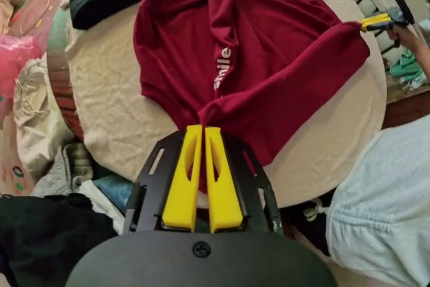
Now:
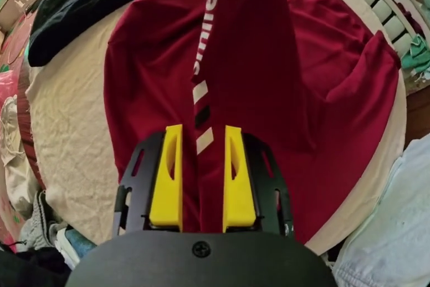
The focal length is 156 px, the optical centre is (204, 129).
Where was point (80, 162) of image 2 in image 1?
[131, 107]
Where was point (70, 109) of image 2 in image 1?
[121, 65]
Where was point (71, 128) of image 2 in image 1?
[122, 80]
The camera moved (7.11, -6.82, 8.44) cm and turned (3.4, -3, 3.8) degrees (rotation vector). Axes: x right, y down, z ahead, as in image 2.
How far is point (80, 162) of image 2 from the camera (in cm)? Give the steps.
Match in image 1: (131, 107)
Lens distortion: too large to triangulate
Depth by eye ≈ 19.7 cm
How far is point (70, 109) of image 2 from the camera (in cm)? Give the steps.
Match in image 1: (121, 65)
Lens distortion: too large to triangulate
Depth by eye ≈ 21.3 cm
